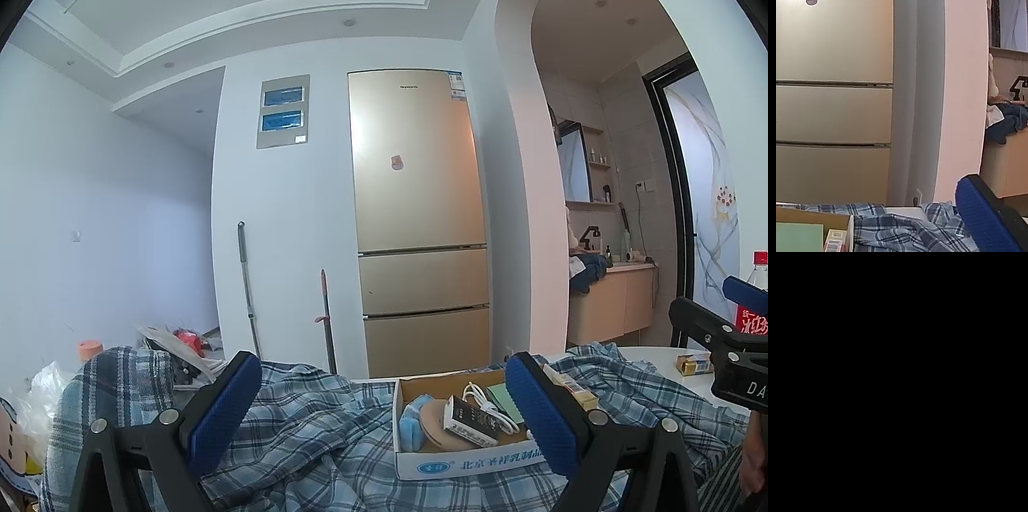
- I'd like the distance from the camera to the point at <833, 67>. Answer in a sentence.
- It's about 1098 millimetres away.
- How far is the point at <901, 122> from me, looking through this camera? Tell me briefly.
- Depth: 1757 millimetres.
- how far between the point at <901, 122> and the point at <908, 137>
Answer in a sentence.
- It comes to 107 millimetres.
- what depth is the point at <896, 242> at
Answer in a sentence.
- I'd estimate 393 millimetres.
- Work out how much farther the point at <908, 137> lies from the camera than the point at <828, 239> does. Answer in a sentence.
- The point at <908, 137> is farther by 1477 millimetres.
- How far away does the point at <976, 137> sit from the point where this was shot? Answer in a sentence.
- I'd estimate 1384 millimetres.
